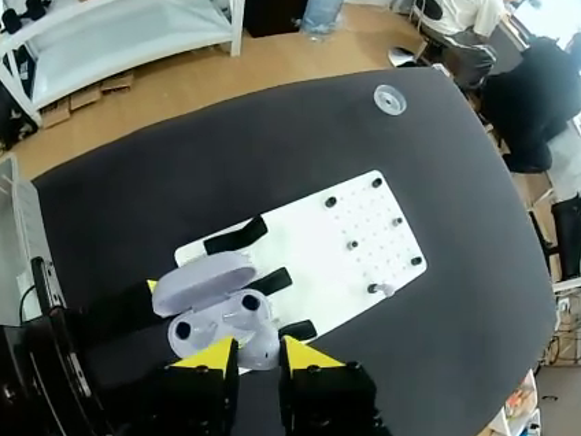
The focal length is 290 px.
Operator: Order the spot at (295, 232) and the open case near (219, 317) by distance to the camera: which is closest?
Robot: The open case near (219, 317) is closer to the camera.
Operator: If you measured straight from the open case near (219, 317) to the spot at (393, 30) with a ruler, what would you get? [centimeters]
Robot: That's roughly 244.2 cm.
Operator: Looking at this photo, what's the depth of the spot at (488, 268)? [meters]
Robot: Roughly 0.413 m from the viewpoint.
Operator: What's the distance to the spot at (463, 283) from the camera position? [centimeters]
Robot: It's roughly 39.0 cm from the lens.
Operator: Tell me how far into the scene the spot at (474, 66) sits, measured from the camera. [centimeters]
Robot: 134.7 cm from the camera.
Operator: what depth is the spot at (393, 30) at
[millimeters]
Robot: Looks like 1828 mm.
